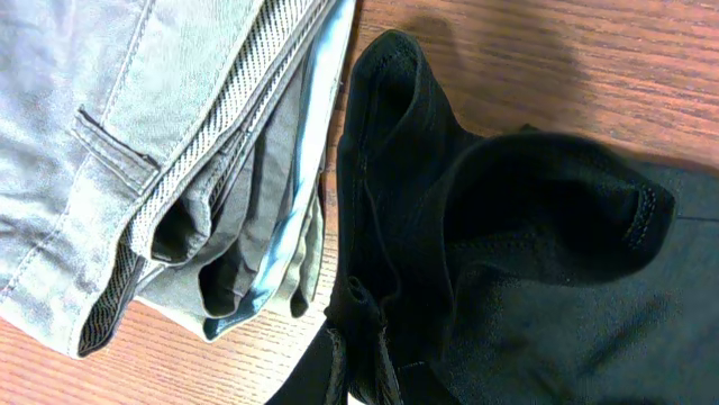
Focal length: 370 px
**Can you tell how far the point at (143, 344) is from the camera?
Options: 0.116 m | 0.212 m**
0.212 m

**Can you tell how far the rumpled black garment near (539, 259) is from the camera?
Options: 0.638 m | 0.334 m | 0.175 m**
0.175 m

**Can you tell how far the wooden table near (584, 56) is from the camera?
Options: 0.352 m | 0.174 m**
0.174 m

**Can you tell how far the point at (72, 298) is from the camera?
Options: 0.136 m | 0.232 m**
0.136 m

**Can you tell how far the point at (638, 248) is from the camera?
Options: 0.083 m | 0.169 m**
0.169 m

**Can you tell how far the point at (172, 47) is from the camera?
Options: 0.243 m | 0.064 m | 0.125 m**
0.125 m

